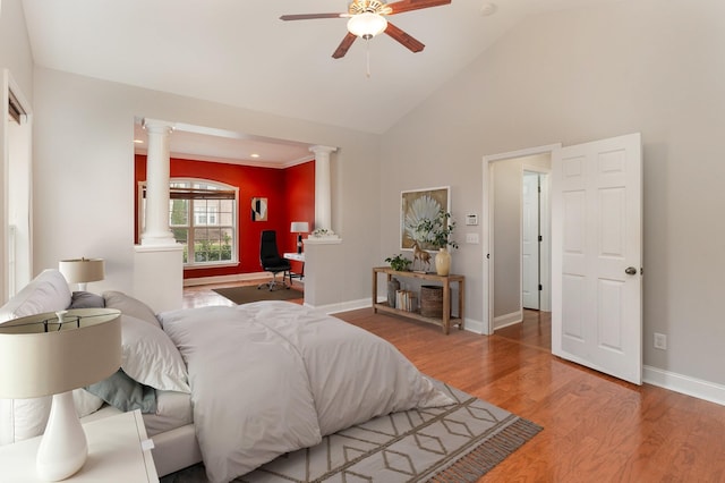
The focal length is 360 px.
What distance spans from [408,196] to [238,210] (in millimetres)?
4552

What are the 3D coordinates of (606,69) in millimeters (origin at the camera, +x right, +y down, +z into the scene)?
(2185, -1536, 3244)

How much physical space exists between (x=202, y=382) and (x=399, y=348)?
2385 mm

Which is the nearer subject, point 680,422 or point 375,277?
point 680,422

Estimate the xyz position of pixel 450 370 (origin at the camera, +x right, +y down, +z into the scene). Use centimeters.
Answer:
(78, 114, 322)

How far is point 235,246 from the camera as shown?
327 inches

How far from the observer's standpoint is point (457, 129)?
15.1 feet

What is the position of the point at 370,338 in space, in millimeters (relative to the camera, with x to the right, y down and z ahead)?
(55, 630, 2357)

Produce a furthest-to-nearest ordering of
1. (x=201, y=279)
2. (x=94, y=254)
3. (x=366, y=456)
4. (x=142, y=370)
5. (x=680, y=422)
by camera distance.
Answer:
(x=201, y=279), (x=94, y=254), (x=680, y=422), (x=366, y=456), (x=142, y=370)

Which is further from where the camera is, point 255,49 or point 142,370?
point 255,49

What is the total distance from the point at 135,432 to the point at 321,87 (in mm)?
4062

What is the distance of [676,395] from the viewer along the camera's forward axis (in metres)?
2.78

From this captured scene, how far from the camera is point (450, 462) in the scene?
1945mm

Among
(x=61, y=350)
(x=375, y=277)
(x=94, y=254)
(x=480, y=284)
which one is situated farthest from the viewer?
(x=375, y=277)

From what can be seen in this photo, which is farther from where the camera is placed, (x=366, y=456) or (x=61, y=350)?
(x=366, y=456)

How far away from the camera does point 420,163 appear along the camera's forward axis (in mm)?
5094

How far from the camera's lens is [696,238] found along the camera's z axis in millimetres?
2795

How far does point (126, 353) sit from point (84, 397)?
0.25 meters

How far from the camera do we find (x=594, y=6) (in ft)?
10.9

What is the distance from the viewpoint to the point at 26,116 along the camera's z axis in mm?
3145

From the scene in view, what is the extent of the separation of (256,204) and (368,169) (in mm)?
3753

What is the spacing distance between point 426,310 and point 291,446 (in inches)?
117

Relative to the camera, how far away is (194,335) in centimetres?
209
